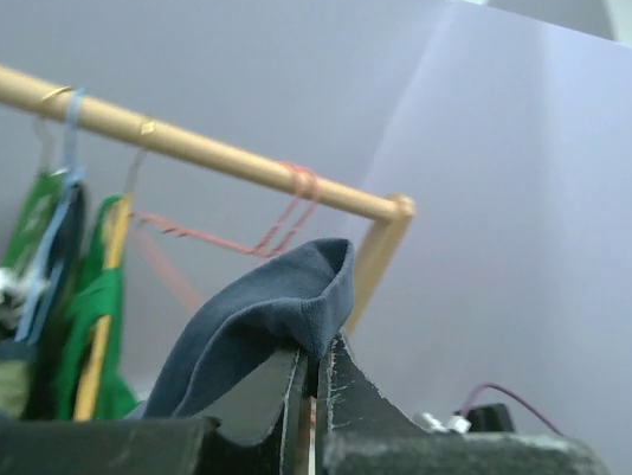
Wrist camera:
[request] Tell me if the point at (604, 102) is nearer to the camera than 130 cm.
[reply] yep
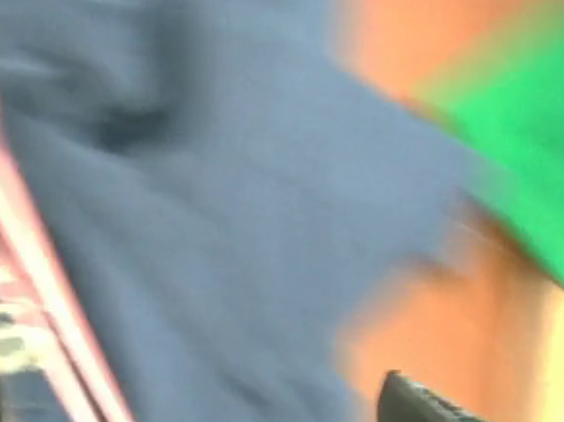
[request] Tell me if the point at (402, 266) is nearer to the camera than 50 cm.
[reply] yep
